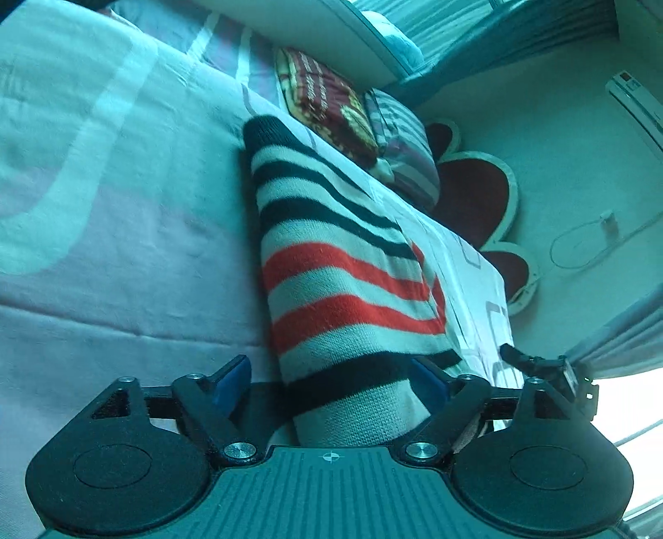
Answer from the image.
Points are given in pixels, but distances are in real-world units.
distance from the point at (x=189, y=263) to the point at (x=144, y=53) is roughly 199 mm
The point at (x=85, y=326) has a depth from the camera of 107 mm.
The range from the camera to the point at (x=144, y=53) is 171 mm.
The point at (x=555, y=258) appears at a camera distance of 1348 mm.
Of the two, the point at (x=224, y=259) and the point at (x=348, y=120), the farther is the point at (x=348, y=120).
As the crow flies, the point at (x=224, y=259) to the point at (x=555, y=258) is 1739 mm.
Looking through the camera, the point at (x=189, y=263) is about 166 mm away.
